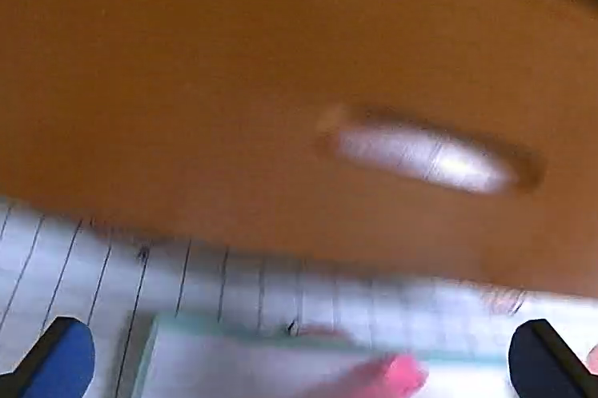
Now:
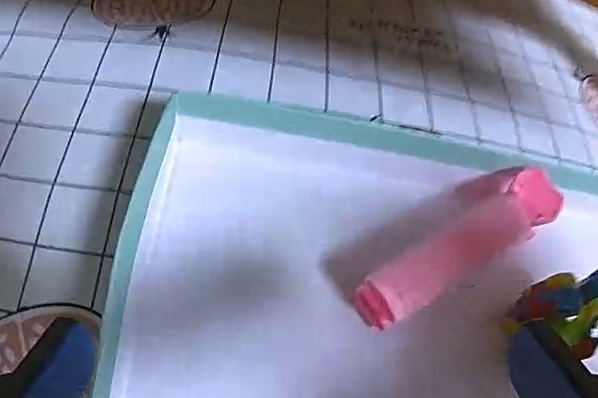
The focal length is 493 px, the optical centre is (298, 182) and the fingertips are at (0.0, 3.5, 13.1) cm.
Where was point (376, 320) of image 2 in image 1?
out of view
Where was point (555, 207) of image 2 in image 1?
[420, 381]
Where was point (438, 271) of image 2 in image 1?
out of view
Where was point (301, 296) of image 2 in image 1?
out of view
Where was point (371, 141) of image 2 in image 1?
[288, 342]
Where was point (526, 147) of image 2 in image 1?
[412, 333]
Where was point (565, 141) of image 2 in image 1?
[447, 323]
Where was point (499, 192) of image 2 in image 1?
[378, 373]
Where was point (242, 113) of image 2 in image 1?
[202, 327]
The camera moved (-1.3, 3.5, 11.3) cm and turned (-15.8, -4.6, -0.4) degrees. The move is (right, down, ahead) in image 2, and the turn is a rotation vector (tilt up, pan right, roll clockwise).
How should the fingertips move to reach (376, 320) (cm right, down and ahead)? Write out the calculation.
Match in image 1: out of view, so can't triangulate
Estimated depth ≈ 18.0 cm
Right of the camera ≈ 2.9 cm
Down from the camera ≈ 5.2 cm
From the fingertips = (right, down, depth) - fingertips = (2.9, 5.2, 18.0) - (0.0, 3.5, 13.1) = (2.9, 1.7, 4.9) cm
Between the fingers? no
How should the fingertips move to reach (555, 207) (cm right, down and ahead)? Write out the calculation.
Match in image 1: (420, 381)
Lens distortion: too large to triangulate
Estimated depth ≈ 20.4 cm
Right of the camera ≈ 11.8 cm
Down from the camera ≈ 1.1 cm
From the fingertips = (right, down, depth) - fingertips = (11.8, 1.1, 20.4) - (0.0, 3.5, 13.1) = (11.8, -2.4, 7.3) cm
Between the fingers? no
